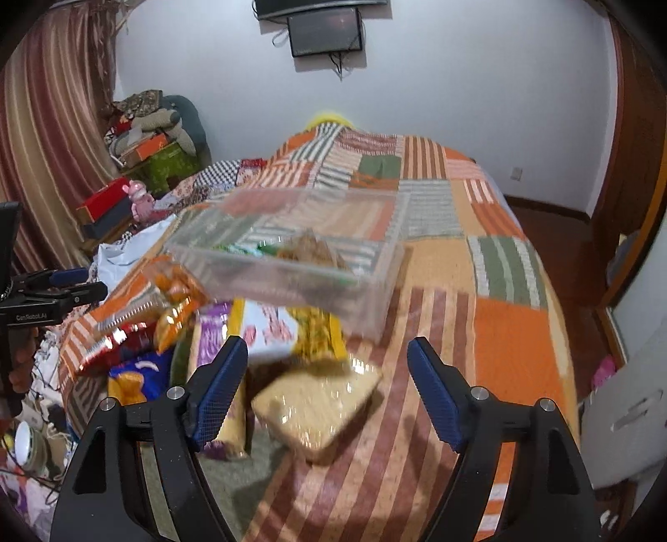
**Question:** Point to the patchwork bed.
**Answer:** 513,358

**Question:** please estimate depth for the red foil packet @ 108,342
[inches] Answer in a sentence.
**Answer:** The camera is 6.0 in from the red foil packet @ 108,342.

**Question:** Point to a pink toy.
**Answer:** 137,200

**Question:** How far back from the lens is the spot at 503,209? [inches] Tell me briefly.
**Answer:** About 15.6 in.

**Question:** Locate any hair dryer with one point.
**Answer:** I can't find the hair dryer in this picture.

**Question:** If I'm looking through this camera, how far away is the orange snack bag @ 175,288? [inches] Tell me briefly.
**Answer:** Estimated at 9.4 in.

**Question:** For this image, is the spot at 356,338 less than 5.5 in away from the camera?
**Answer:** No.

